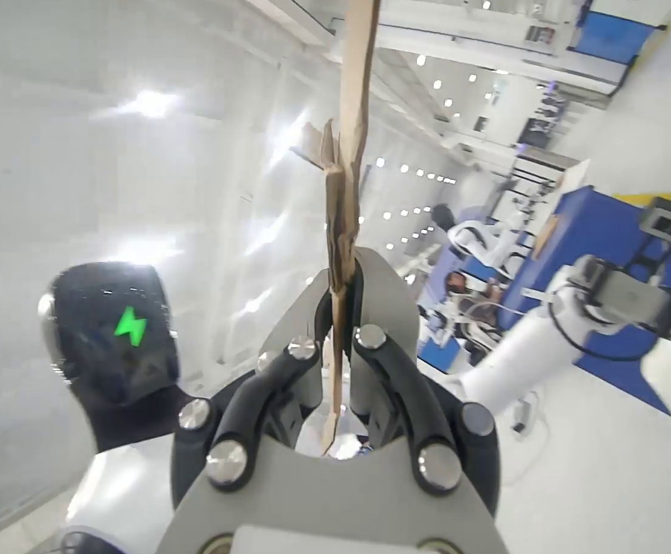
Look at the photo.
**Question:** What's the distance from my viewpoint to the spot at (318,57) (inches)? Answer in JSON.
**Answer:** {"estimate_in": 161}

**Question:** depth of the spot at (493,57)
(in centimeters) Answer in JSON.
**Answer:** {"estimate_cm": 403}

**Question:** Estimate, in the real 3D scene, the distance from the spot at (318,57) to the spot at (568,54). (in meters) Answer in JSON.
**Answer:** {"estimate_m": 3.65}

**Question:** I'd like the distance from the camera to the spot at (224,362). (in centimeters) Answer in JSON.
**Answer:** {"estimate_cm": 487}

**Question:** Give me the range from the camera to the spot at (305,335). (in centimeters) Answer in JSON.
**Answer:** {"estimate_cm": 10}

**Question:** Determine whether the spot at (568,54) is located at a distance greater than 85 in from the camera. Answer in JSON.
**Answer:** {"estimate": true}

